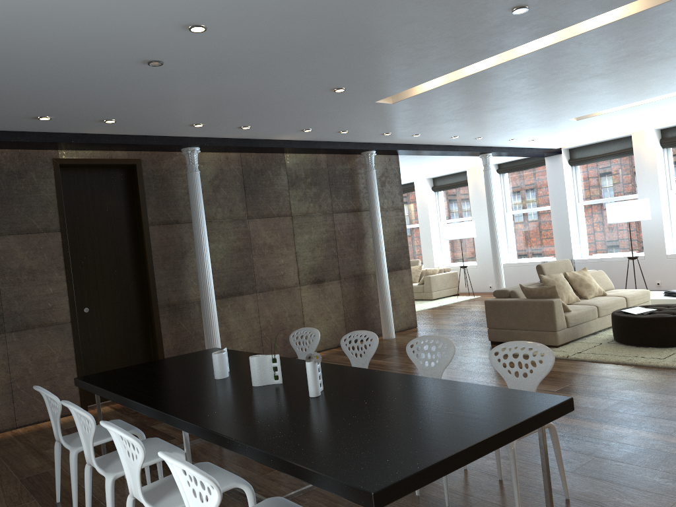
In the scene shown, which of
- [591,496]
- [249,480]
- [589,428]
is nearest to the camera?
[591,496]

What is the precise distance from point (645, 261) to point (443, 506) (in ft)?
31.2

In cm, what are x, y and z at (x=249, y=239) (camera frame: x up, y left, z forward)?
(19, 120, 789)

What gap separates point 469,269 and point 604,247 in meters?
3.28

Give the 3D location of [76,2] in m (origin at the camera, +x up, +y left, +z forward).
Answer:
(1.38, 1.44, 3.21)

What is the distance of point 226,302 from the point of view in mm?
7618

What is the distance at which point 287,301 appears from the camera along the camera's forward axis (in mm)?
8208

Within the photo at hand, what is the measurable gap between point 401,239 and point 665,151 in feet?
18.0

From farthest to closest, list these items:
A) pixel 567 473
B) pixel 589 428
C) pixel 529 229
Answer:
pixel 529 229 → pixel 589 428 → pixel 567 473

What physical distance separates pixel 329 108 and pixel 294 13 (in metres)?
2.65

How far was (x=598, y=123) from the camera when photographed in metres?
9.44

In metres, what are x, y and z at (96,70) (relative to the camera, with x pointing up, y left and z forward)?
(1.35, 1.79, 4.32)

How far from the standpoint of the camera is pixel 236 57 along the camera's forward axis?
4.38m

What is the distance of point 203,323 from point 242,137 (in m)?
2.37

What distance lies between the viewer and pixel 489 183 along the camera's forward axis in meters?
10.8

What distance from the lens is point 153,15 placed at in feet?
11.5

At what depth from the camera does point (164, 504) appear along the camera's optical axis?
8.69 ft

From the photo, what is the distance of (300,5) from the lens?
3587 millimetres

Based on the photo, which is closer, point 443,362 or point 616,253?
point 443,362

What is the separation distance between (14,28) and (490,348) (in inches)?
240

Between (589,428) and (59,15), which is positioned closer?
(59,15)

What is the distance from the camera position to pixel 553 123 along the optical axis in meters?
8.89

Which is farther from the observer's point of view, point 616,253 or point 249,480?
point 616,253
